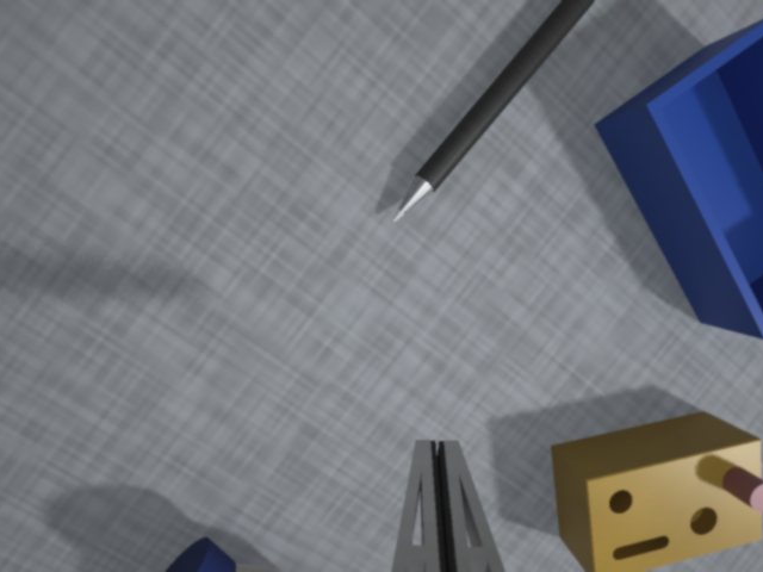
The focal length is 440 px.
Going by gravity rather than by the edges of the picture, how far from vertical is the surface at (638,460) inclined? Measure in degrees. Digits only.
1

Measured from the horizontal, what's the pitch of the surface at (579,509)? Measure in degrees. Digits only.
90

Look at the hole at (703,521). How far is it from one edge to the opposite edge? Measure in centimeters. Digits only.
1.2

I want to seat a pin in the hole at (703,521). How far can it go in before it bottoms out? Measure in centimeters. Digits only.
0.7

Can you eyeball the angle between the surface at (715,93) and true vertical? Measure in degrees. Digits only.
90

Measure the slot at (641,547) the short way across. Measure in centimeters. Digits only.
0.5

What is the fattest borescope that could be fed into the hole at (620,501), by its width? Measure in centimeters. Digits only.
1.0

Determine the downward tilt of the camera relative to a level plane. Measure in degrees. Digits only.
79

